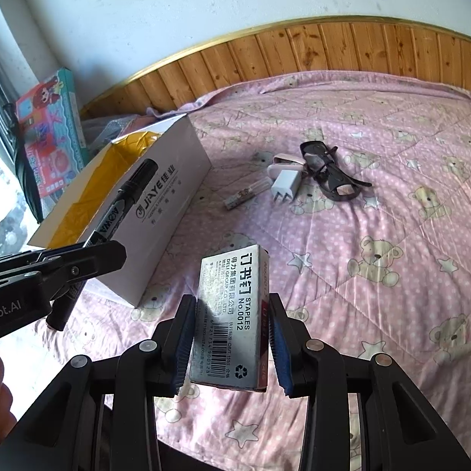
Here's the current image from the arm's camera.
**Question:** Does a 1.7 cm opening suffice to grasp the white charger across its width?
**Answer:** nope

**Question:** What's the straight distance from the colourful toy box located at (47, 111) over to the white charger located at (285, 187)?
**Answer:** about 94.7 cm

